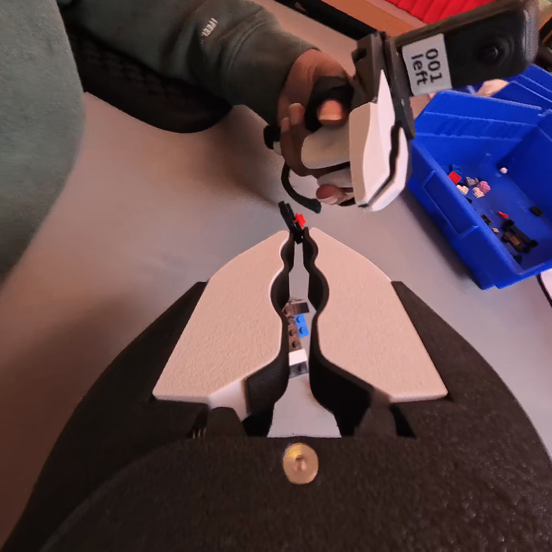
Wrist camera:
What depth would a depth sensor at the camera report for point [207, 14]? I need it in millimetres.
259 millimetres
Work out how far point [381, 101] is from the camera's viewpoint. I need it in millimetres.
157 millimetres
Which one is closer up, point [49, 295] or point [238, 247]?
point [49, 295]
